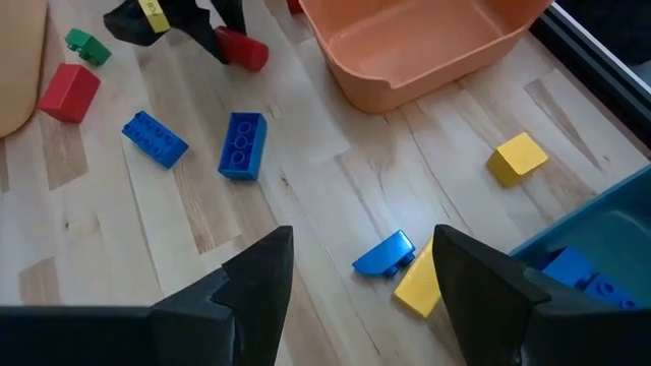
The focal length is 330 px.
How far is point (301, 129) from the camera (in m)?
0.341
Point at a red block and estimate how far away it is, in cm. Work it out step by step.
Pixel: (66, 100)
Edges: (57, 119), (83, 67)
Span in the image = sqrt((83 - 57)**2 + (119 - 67)**2) = 58 px
Real span ~ 6.6 cm
Depth = focal length * real span / span in the image = 330 * 6.6 / 58 = 37.6 cm
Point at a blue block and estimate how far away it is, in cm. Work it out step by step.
Pixel: (155, 138)
Edges: (144, 151), (164, 127)
Span in the image = sqrt((164 - 144)**2 + (151 - 127)**2) = 31 px
Real span ~ 3.2 cm
Depth = focal length * real span / span in the image = 330 * 3.2 / 31 = 34.1 cm
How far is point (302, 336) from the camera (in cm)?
27.3
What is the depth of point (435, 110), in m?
0.328
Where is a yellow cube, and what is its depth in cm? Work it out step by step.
Pixel: (519, 157)
Edges: (503, 143), (527, 175)
Span in the image = sqrt((527 - 503)**2 + (175 - 143)**2) = 40 px
Real span ~ 3.2 cm
Depth = focal length * real span / span in the image = 330 * 3.2 / 40 = 26.4 cm
